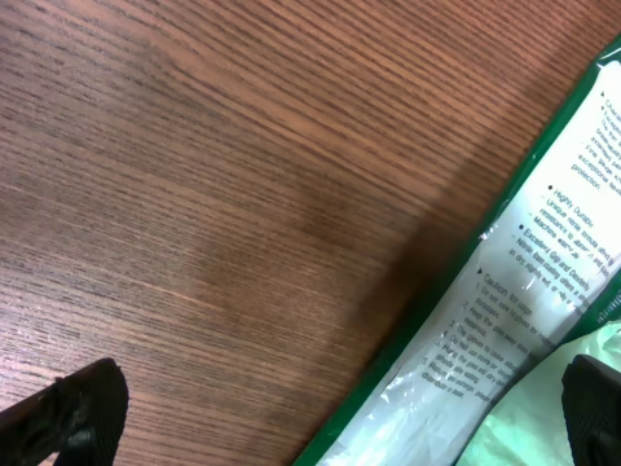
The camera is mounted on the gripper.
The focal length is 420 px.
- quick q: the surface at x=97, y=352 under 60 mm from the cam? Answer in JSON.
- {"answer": false}
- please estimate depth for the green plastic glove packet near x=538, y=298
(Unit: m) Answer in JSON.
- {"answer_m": 0.143}
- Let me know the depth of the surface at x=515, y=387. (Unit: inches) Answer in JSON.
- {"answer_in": 5.9}
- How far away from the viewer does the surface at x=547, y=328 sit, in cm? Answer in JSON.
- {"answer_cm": 14.6}
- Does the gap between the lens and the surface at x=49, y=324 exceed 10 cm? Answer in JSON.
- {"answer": true}
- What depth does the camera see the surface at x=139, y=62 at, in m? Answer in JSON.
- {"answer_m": 0.121}
